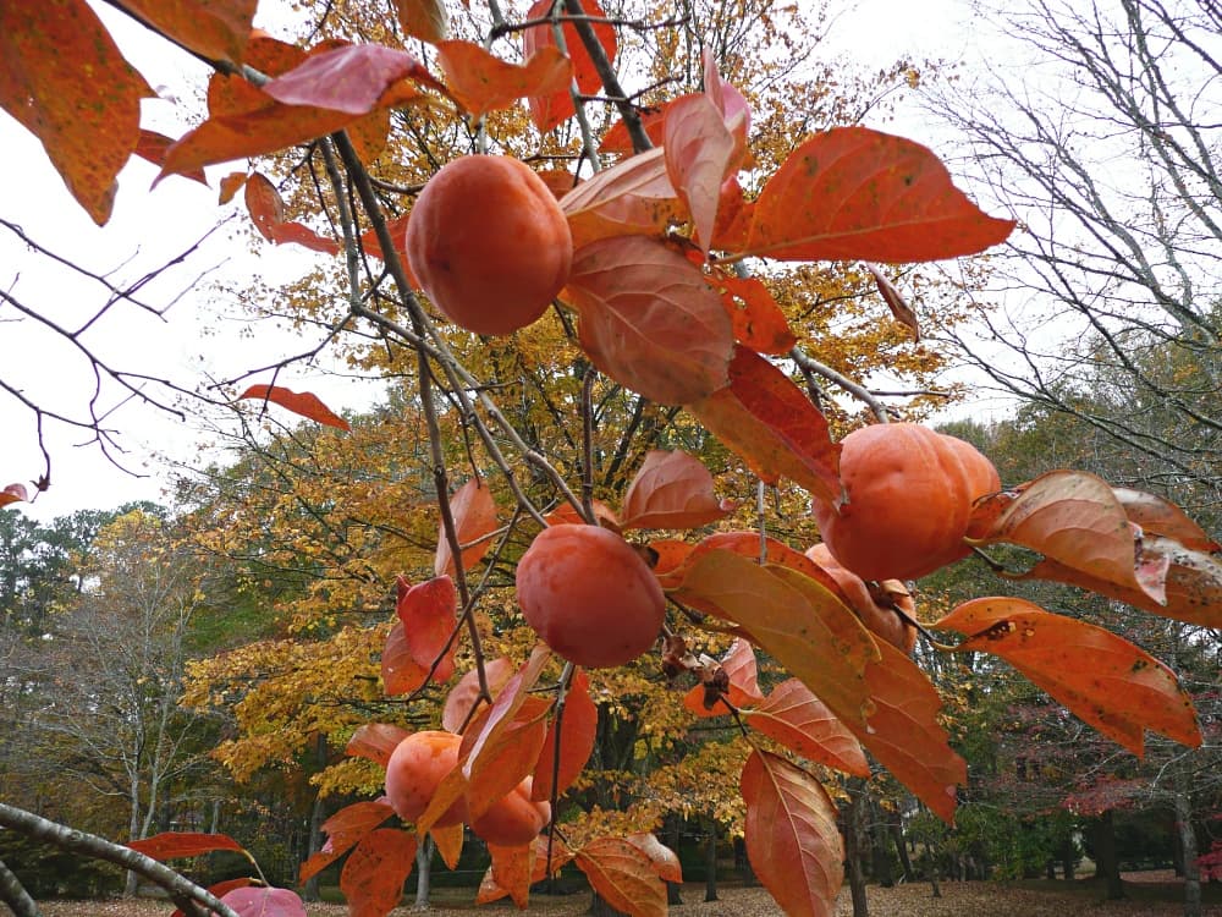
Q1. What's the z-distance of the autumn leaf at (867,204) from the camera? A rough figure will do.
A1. Approximately 0.35 m.

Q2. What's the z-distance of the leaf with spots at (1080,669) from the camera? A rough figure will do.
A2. Approximately 0.43 m.

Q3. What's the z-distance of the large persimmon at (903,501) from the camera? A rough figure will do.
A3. Approximately 0.39 m.

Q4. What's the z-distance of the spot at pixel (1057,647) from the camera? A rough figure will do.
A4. Approximately 0.43 m.

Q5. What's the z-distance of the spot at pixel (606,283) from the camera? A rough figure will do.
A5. Approximately 0.35 m.

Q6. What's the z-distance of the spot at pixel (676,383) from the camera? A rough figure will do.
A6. Approximately 0.34 m.

